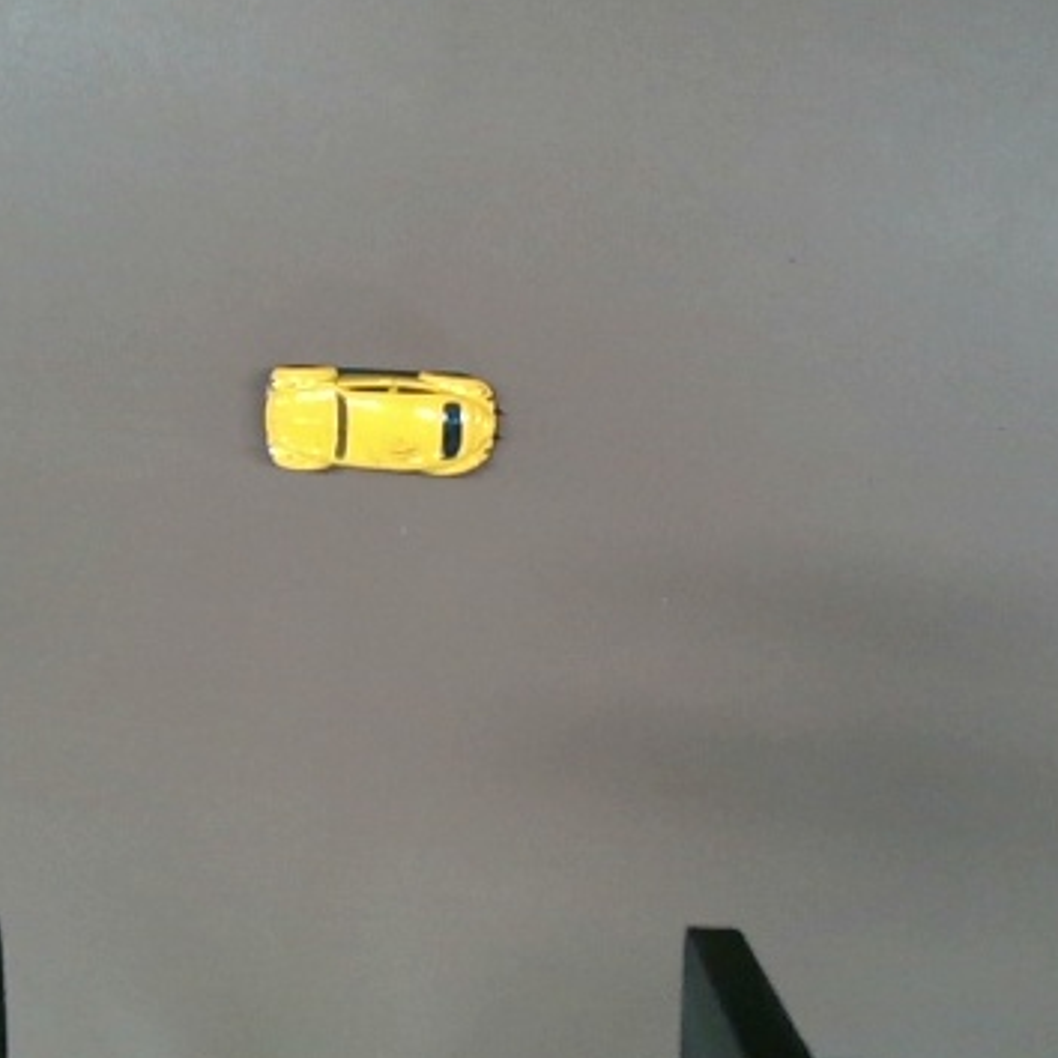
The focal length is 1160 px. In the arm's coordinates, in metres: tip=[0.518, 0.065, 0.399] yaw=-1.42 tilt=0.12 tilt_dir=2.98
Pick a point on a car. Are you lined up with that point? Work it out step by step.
Car: pixel (384, 428)
Where the gripper would land: (425, 475)
Error right in the picture: about -0.018 m
Error up in the picture: about 0.023 m
Picture right, in the arm's axes = (cos(yaw), sin(yaw)) = (cos(-1.42), sin(-1.42)) = (0.150, -0.989)
Picture up, in the arm's axes = (-sin(yaw), cos(yaw)) = (0.989, 0.150)
Move = error right * picture right + error up * picture up = -0.018 * (0.150, -0.989) + 0.023 * (0.989, 0.150) = (0.020, 0.021) m
New position = tip + move = (0.518, 0.065) + (0.020, 0.021) = (0.538, 0.086) m
Length of the move = sqrt(0.020^2 + 0.021^2) = 0.029 m
Lined up (within 0.02 m)? 0.029 >= 0.02, so no
